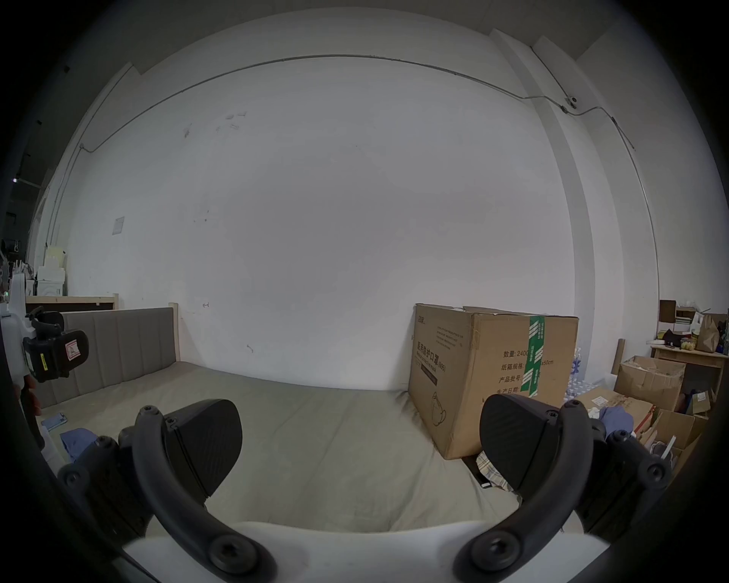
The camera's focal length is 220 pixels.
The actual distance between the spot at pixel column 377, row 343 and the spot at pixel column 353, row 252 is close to 509 mm.
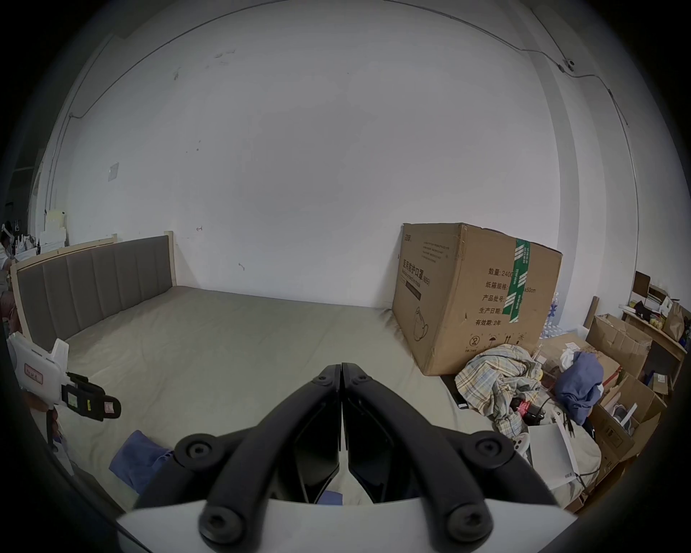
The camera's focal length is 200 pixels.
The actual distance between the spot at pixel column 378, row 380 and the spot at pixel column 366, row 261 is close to 690 mm.
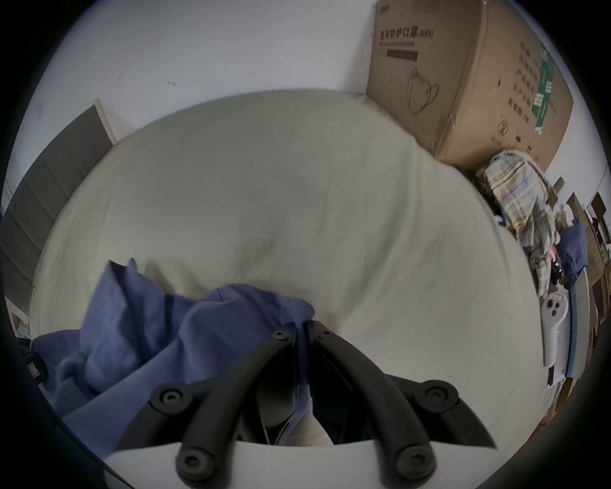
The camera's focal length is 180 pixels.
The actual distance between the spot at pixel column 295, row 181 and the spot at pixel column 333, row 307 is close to 149 mm.
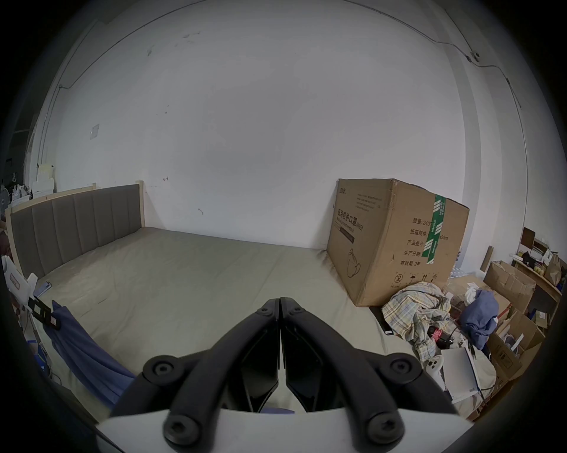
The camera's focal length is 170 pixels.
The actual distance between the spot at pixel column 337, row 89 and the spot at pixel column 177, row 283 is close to 1448 mm.
